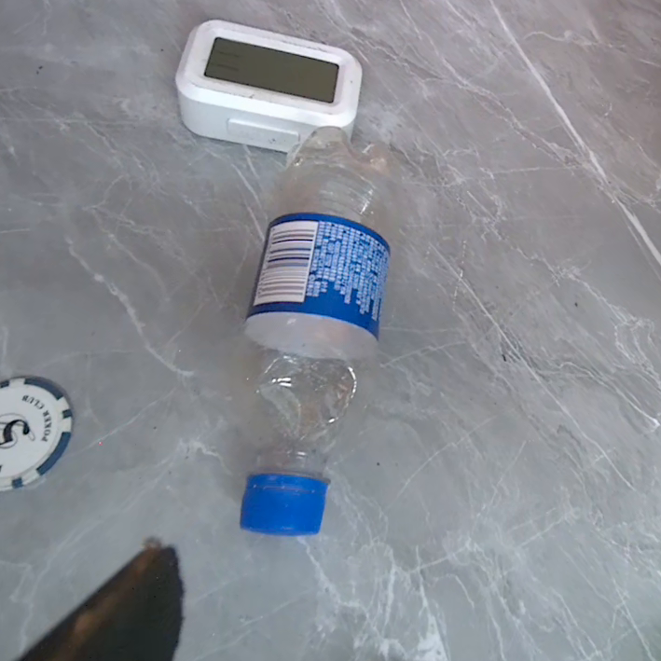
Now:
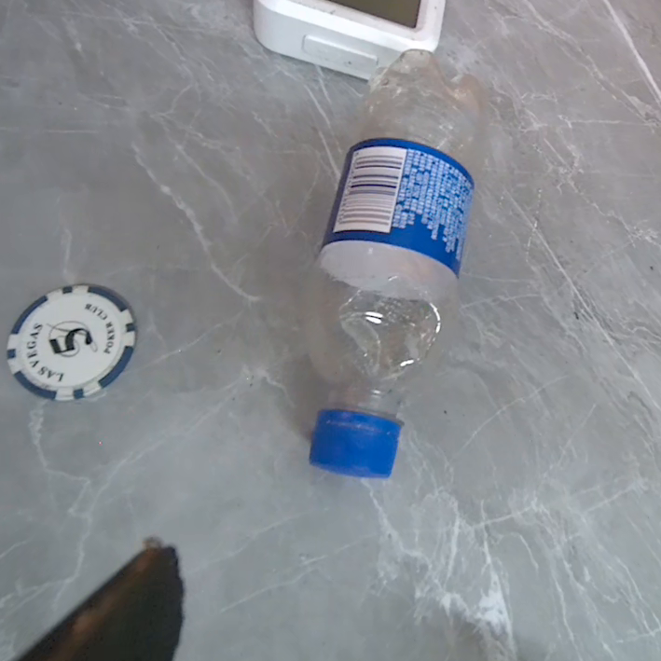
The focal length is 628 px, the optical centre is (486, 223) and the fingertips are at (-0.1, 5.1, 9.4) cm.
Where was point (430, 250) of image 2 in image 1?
[344, 314]
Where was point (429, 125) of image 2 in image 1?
[339, 197]
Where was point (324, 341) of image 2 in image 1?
[252, 409]
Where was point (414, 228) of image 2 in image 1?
[327, 295]
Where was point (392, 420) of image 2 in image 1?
[318, 478]
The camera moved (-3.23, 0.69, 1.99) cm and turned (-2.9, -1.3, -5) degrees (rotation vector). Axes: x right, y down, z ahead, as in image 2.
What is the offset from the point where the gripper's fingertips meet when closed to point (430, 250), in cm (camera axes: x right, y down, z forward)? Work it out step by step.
Same point in image 1: (344, 314)
Lens distortion: small
With the camera's turn undone = (344, 314) rotated by (2.9, 1.3, 5) degrees = (354, 269)
Disparity in x = 354 - 430 = -76 px
Pixels from centre = 354 - 486 = -132 px
Depth = (focal length * move right - pixels from centre * move ahead) / disparity = (628 * (-3.23) - (-132) * 1.99) / (-76) = (-2028.44 - (-262.68)) / (-76) = -1765.76 / (-76) = 23.2 cm
Right of the camera = (x - centre x) * depth / focal length = (430 - 486) * 23.2 / 628 = -2.1 cm
Down from the camera = (y - centre y) * depth / focal length = (250 - 223) * 23.2 / 628 = 1.0 cm
From the fingertips = (right, down, depth) - fingertips = (-2.1, 1.0, 23.2) - (-0.1, 5.1, 9.4) = (-2.0, -4.1, 13.8) cm
If I closed now, would that point be between the fingertips? no
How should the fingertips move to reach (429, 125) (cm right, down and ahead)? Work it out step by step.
Same point in image 1: (339, 197)
Lens distortion: small
With the camera's turn undone = (339, 197) rotated by (2.9, 1.3, 5) degrees = (358, 153)
Disparity in x = 358 - 429 = -71 px
Pixels from centre = 358 - 486 = -128 px
Depth = (focal length * move right - pixels from centre * move ahead) / disparity = (628 * (-3.23) - (-128) * 1.99) / (-71) = (-2028.44 - (-254.72)) / (-71) = -1773.72 / (-71) = 25.0 cm
Right of the camera: about -2.3 cm
Down from the camera: about -3.7 cm
From the fingertips = (right, down, depth) - fingertips = (-2.3, -3.7, 25.0) - (-0.1, 5.1, 9.4) = (-2.2, -8.8, 15.6) cm
If I closed now, would that point be between the fingertips? no
